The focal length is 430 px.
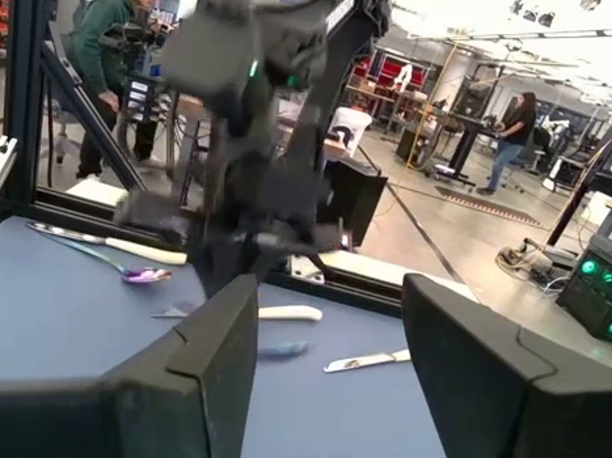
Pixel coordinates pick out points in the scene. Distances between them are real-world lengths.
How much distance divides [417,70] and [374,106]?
0.621 m

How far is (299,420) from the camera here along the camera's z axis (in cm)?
40.4

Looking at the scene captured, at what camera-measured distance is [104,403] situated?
34 millimetres

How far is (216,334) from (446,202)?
5.291m

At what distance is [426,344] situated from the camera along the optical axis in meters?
0.093

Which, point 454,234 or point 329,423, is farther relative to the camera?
point 454,234

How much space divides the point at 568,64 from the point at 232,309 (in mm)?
5555

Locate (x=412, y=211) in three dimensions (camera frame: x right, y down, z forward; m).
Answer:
(1.065, -0.179, 4.352)

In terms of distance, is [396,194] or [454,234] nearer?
[454,234]

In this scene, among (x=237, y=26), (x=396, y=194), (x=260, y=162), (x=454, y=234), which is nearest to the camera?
(x=237, y=26)

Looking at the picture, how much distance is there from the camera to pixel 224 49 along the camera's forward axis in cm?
26.0

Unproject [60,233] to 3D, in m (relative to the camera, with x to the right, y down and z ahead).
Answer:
(-0.329, 0.006, 0.555)

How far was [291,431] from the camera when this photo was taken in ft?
1.279

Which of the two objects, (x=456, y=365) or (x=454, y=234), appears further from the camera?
(x=454, y=234)

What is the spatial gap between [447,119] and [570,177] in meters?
1.436

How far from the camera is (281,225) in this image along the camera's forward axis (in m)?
0.329

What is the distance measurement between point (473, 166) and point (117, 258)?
5.222 metres

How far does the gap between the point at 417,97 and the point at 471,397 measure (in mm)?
5328

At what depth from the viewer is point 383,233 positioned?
350.8cm

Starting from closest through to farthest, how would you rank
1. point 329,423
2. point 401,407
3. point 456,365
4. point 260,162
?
point 456,365 → point 260,162 → point 329,423 → point 401,407

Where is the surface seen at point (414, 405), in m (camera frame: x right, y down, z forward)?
(0.119, 0.194, 0.476)

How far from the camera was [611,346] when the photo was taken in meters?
2.819

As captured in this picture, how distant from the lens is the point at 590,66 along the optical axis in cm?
447.6
